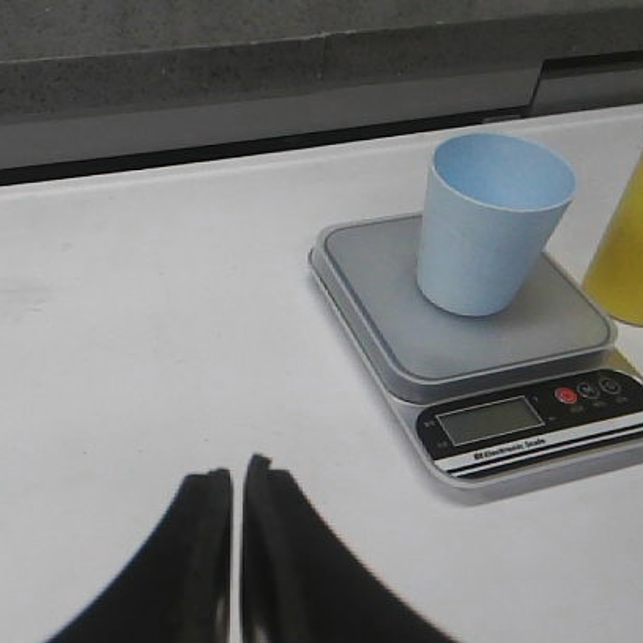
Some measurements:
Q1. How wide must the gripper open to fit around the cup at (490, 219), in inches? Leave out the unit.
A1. 2.6

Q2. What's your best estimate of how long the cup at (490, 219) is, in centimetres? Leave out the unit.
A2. 10.0

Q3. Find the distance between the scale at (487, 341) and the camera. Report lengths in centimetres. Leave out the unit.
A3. 43.6

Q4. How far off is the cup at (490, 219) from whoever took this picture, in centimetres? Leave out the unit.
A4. 38.7

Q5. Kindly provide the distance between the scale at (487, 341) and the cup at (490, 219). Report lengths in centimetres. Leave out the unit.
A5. 7.9

